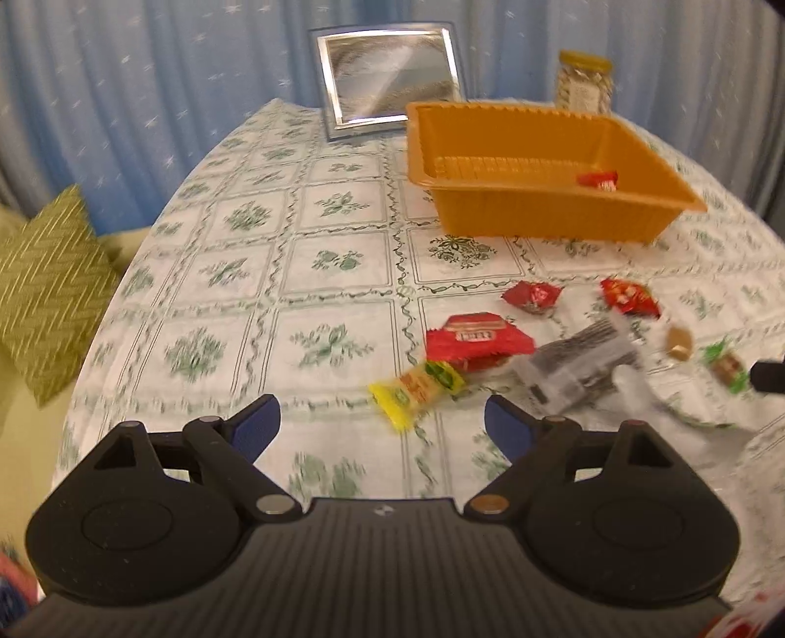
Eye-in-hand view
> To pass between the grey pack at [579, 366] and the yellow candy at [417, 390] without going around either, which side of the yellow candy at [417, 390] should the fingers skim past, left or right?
right
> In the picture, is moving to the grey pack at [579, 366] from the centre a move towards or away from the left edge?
away from
